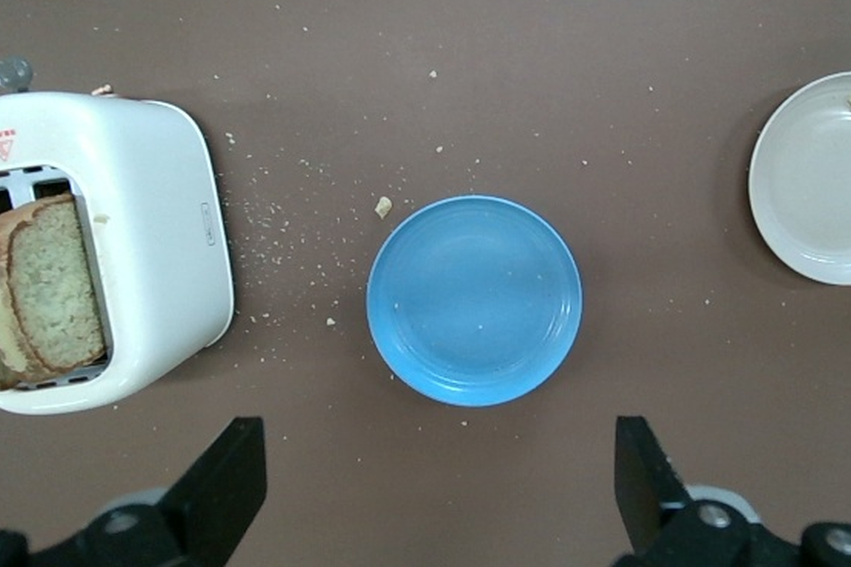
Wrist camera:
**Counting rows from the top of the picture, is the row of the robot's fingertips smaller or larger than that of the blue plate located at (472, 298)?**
larger

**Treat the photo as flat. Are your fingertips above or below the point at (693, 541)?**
above

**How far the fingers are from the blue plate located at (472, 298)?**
400 mm

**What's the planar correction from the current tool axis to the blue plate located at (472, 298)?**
right 2 mm and down 61 mm

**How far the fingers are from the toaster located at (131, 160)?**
356 mm

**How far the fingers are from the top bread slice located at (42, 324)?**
315 mm

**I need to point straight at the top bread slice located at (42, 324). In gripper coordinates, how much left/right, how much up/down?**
left 252 mm and down 26 mm

